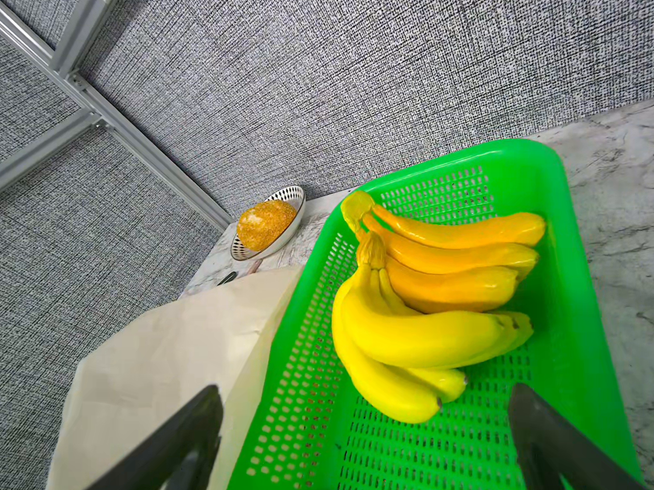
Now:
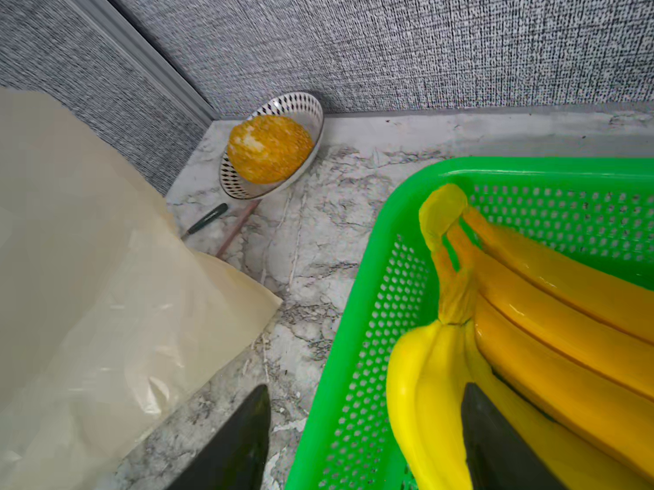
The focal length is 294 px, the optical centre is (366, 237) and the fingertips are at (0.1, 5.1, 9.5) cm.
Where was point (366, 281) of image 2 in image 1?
[315, 259]
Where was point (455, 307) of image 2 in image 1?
[363, 251]
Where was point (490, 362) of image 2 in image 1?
[401, 296]
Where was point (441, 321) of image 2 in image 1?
[359, 265]
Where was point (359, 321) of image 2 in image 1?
[310, 283]
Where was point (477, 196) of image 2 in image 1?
[385, 202]
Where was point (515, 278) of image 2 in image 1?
[410, 243]
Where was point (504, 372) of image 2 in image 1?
[409, 300]
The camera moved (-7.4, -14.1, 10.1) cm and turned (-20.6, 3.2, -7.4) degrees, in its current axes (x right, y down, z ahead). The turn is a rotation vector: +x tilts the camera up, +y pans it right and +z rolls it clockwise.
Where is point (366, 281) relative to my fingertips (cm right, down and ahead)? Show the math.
In image 1: (315, 259)
Lens distortion: small
Without the rotation = (315, 259) rotated by (20.6, -3.2, 7.4) degrees = (300, 142)
Parallax in y = 142 - 281 = -139 px
Pixels from centre = 142 - 237 = -95 px
Depth = (focal length · move down - pixels from centre · move ahead) / parallax = (294 · (-14.1) - (-95) · 10.1) / (-139) = (-4145.4 - (-959.5)) / (-139) = -3185.9 / (-139) = 22.9 cm
Right of the camera ≈ 0.0 cm
Down from the camera ≈ 3.2 cm
From the fingertips = (right, down, depth) - fingertips = (0.0, 3.2, 22.9) - (0.1, 5.1, 9.5) = (-0.1, -1.9, 13.4) cm
If I closed now, would that point be between the fingertips? no
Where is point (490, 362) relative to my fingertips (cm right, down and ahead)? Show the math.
In image 1: (401, 296)
Lens distortion: small
Without the rotation = (401, 296) rotated by (20.6, -3.2, 7.4) degrees = (383, 192)
Parallax in y = 192 - 362 = -170 px
Pixels from centre = 192 - 237 = -45 px
Depth = (focal length · move down - pixels from centre · move ahead) / parallax = (294 · (-14.1) - (-45) · 10.1) / (-170) = (-4145.4 - (-454.5)) / (-170) = -3690.9 / (-170) = 21.7 cm
Right of the camera ≈ 9.3 cm
Down from the camera ≈ 8.7 cm
From the fingertips = (right, down, depth) - fingertips = (9.3, 8.7, 21.7) - (0.1, 5.1, 9.5) = (9.2, 3.6, 12.2) cm
If I closed now, would that point be between the fingertips? no
